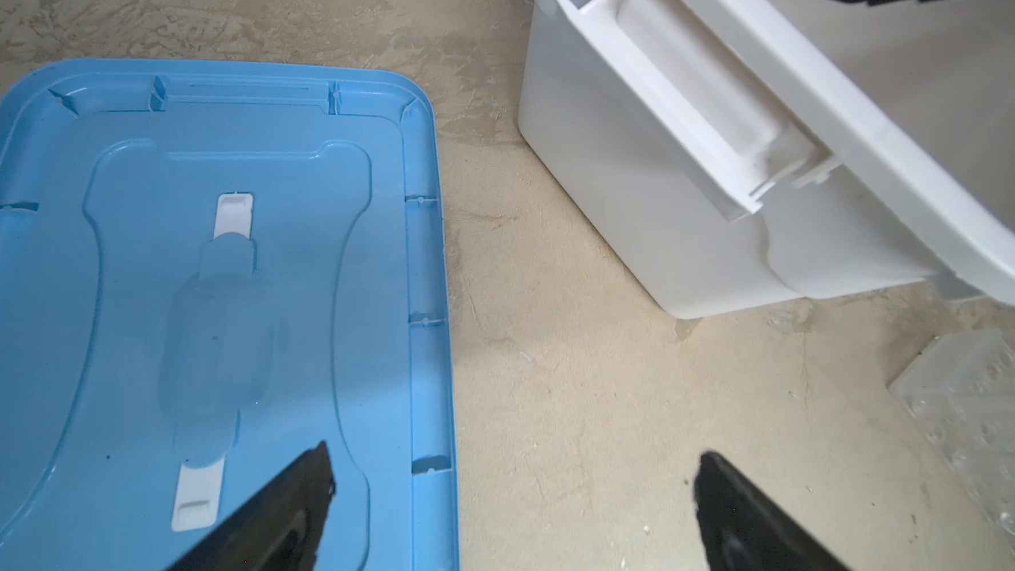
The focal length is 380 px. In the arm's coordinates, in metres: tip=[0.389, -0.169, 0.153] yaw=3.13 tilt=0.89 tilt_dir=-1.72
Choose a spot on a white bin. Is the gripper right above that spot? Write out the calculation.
White bin: at (767, 173)
Where the gripper would land: (468, 453)
Error right in the image ≈ 0.088 m
Error up in the image ≈ 0.086 m
Image right, in the arm's axes = (cos(yaw), sin(yaw)) = (cos(3.13), sin(3.13)) = (-1.000, 0.012)
Image up, in the arm's axes = (-sin(yaw), cos(yaw)) = (-0.012, -1.000)
Move = error right * image right + error up * image up = 0.088 * (-1.000, 0.012) + 0.086 * (-0.012, -1.000) = (-0.089, -0.085) m
Goal = tip + move = (0.389, -0.169) + (-0.089, -0.085) = (0.300, -0.254) m
Distance to move = sqrt((-0.089)^2 + (-0.085)^2) = 0.123 m
Lined up (within 0.02 m)? 0.123 >= 0.02, so no
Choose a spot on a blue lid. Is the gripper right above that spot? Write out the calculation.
Blue lid: at (216, 273)
Where the gripper would land: (468, 453)
Error right in the image ≈ -0.148 m
Error up in the image ≈ 0.088 m
Image right, in the arm's axes = (cos(yaw), sin(yaw)) = (cos(3.13), sin(3.13)) = (-1.000, 0.012)
Image up, in the arm's axes = (-sin(yaw), cos(yaw)) = (-0.012, -1.000)
Move = error right * image right + error up * image up = -0.148 * (-1.000, 0.012) + 0.088 * (-0.012, -1.000) = (0.147, -0.090) m
Goal = tip + move = (0.389, -0.169) + (0.147, -0.090) = (0.536, -0.259) m
Distance to move = sqrt(0.147^2 + (-0.090)^2) = 0.172 m
Lined up (within 0.02 m)? 0.172 >= 0.02, so no
